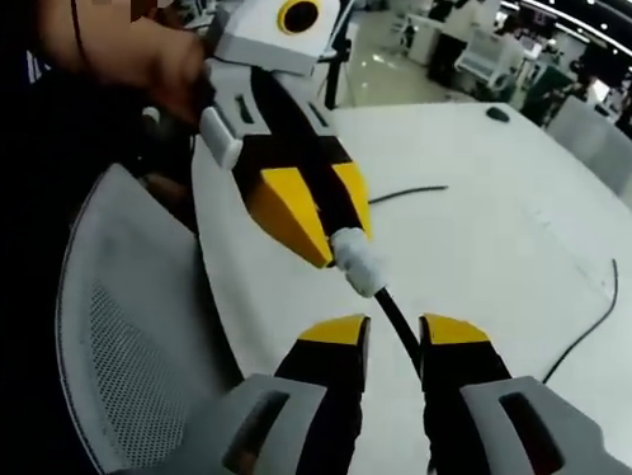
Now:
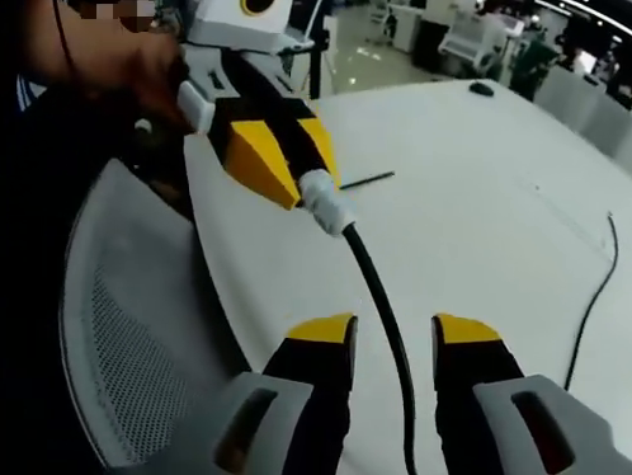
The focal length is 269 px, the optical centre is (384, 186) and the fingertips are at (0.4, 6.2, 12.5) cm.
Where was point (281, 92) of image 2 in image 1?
[314, 126]
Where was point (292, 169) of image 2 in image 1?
[325, 225]
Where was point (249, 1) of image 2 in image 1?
[288, 19]
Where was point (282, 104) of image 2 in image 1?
[316, 144]
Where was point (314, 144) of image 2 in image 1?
[349, 197]
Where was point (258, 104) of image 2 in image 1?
[290, 144]
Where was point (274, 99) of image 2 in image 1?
[308, 137]
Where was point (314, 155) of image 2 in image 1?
[349, 211]
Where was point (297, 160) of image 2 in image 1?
[330, 214]
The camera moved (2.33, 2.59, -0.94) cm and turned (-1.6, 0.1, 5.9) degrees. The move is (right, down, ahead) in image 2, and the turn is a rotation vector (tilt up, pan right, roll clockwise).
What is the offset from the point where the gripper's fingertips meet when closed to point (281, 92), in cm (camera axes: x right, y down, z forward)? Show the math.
Same point in image 1: (314, 126)
Lens distortion: too large to triangulate
Estimated depth ≈ 15.9 cm
Right of the camera ≈ -6.7 cm
Down from the camera ≈ -6.1 cm
From the fingertips = (right, down, depth) - fingertips = (-6.7, -6.1, 15.9) - (0.4, 6.2, 12.5) = (-7.1, -12.3, 3.4) cm
Is that point where the fingertips would close? no
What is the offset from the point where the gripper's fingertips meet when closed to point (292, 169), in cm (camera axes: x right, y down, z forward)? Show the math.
Same point in image 1: (325, 225)
Lens distortion: small
Corrected for the turn = (325, 225) rotated by (1.6, -0.1, -5.9) degrees = (329, 223)
Shift in y = 223 - 169 = 54 px
Pixels from centre = 223 - 186 = 37 px
Depth = (focal length * move down - pixels from centre * move ahead) / shift = (269 * 2.59 - 37 * (-0.94)) / 54 = (696.71 - (-34.78)) / 54 = 731.49 / 54 = 13.5 cm
Right of the camera ≈ -4.8 cm
Down from the camera ≈ -0.9 cm
From the fingertips = (right, down, depth) - fingertips = (-4.8, -0.9, 13.5) - (0.4, 6.2, 12.5) = (-5.2, -7.1, 1.0) cm
Is that point where the fingertips would close? no
